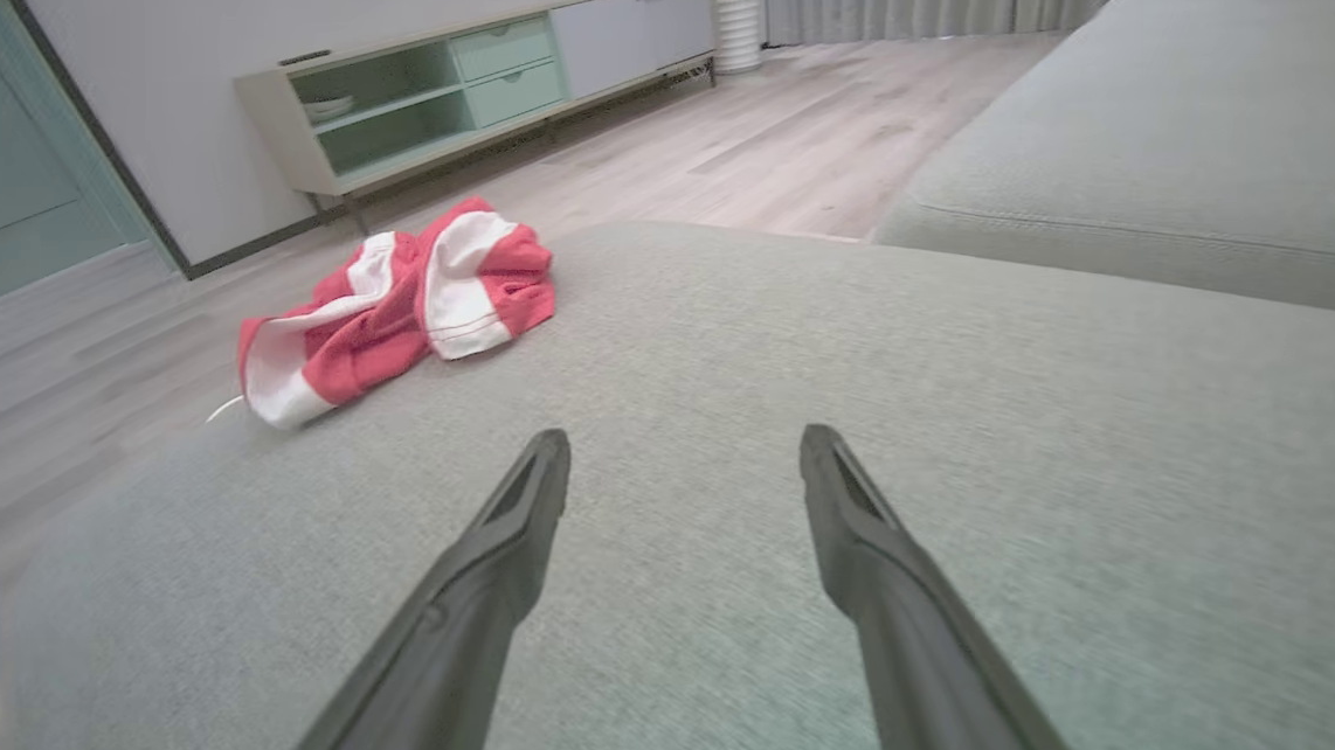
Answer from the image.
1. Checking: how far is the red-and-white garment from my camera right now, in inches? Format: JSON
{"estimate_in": 12.5}
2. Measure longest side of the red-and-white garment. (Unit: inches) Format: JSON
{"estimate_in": 6.9}
